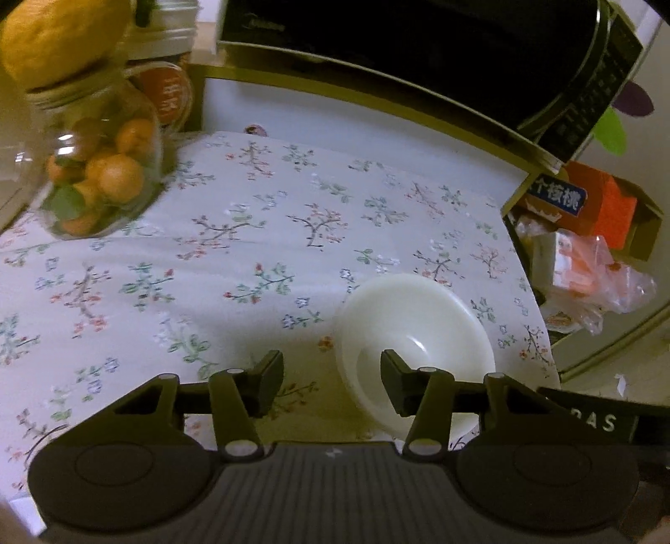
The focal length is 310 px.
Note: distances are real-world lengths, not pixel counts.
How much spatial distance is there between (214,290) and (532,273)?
0.516m

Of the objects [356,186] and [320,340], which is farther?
[356,186]

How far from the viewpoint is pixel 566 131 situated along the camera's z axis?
0.899 ft

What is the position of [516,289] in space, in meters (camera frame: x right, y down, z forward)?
(0.212, 0.006, 0.314)

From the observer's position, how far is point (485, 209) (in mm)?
384

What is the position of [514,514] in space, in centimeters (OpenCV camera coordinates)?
(3.1, 3.9, 3.5)

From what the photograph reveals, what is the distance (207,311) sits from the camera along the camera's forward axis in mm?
199

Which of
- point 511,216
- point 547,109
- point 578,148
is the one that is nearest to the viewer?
point 547,109

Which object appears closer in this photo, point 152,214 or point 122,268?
point 122,268

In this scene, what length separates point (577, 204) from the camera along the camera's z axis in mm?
430

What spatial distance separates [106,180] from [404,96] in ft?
1.102

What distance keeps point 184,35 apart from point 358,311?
0.952 ft

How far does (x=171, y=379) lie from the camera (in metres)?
0.087

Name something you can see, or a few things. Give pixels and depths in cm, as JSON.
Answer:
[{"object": "white bowl", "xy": [413, 335], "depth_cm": 21.6}, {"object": "black microwave", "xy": [419, 55], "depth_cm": 22.5}, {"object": "floral tablecloth", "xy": [251, 251], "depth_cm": 23.7}]

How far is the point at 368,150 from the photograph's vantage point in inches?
14.56

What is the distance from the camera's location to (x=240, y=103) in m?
0.309

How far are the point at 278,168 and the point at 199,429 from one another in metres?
0.254

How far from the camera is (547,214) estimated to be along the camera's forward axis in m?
0.511
